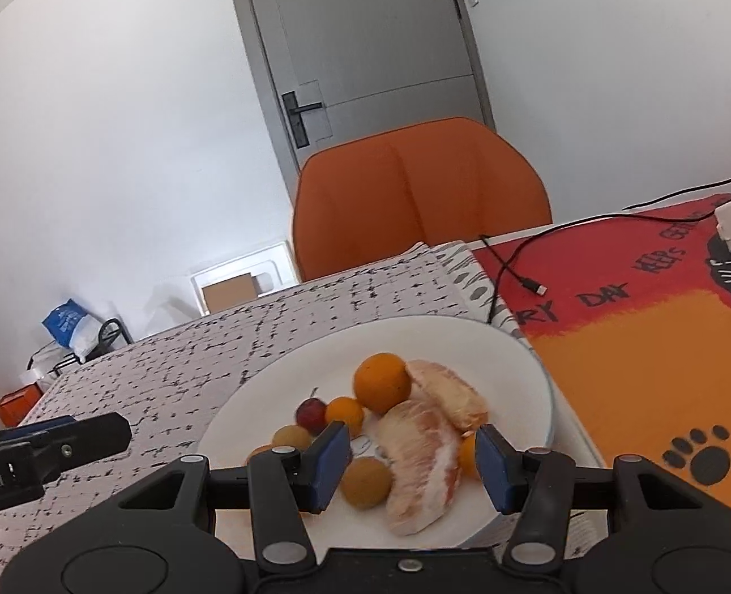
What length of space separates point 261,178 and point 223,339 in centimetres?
133.3

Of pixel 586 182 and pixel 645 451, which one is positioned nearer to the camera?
pixel 645 451

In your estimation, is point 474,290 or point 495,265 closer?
point 474,290

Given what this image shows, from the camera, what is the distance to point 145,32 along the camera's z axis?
53.67 inches

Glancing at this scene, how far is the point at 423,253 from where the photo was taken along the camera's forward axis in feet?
1.70

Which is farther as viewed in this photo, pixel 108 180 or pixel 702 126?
pixel 108 180

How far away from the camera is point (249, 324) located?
0.47 meters

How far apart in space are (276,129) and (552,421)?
1.63m

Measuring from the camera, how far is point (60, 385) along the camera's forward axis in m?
0.53

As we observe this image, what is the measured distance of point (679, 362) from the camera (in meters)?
0.23

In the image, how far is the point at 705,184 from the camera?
1.850 feet

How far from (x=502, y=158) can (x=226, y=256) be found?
52.60 inches

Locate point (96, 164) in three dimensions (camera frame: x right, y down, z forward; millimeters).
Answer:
(-1221, -612, 1557)

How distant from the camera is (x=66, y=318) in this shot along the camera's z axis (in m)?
1.64

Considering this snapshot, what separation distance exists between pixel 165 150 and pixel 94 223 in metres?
0.50

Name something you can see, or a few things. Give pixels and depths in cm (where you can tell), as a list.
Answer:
- small orange kumquat-like fruit (345, 413)
- loose black cable (532, 285)
- round white ceramic plate (517, 353): 22.5 cm
- round orange tangerine (381, 382): 25.1 cm
- stem (313, 393): 28.7 cm
- large peeled pinkish pomelo segment (421, 466): 19.3 cm

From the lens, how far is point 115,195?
63.69 inches

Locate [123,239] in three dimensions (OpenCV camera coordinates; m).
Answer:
(-1.112, -0.277, 1.696)
